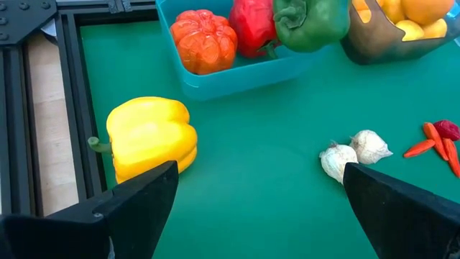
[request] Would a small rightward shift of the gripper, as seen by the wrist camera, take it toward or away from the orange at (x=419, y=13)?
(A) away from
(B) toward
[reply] B
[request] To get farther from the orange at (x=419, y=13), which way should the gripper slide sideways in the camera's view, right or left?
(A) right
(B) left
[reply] B
